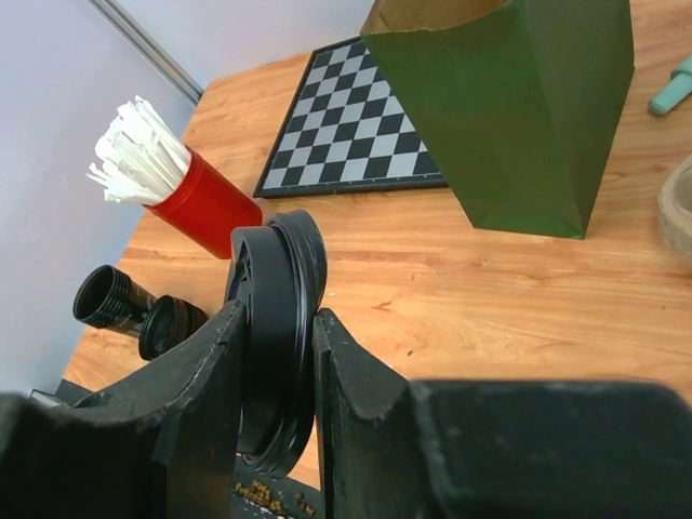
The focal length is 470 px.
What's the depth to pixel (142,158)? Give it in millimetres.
569 millimetres
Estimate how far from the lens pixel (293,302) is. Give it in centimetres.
13.4 centimetres
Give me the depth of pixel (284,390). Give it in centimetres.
13.2 centimetres
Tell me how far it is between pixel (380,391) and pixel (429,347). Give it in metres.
0.419 metres
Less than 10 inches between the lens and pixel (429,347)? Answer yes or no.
no
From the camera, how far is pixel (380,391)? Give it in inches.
3.1 inches
